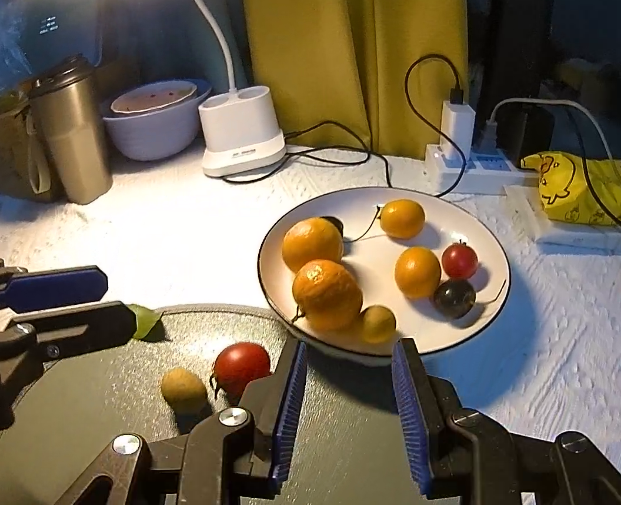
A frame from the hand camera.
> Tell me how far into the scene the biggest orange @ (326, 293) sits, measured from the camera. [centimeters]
approx. 20.0 cm
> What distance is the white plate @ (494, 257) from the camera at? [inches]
approx. 9.4 in
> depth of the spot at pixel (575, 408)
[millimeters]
approx. 163 mm
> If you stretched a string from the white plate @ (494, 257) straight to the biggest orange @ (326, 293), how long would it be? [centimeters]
approx. 13.2 cm
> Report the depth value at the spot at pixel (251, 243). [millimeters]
approx. 309 mm
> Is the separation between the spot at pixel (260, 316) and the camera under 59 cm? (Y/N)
Y
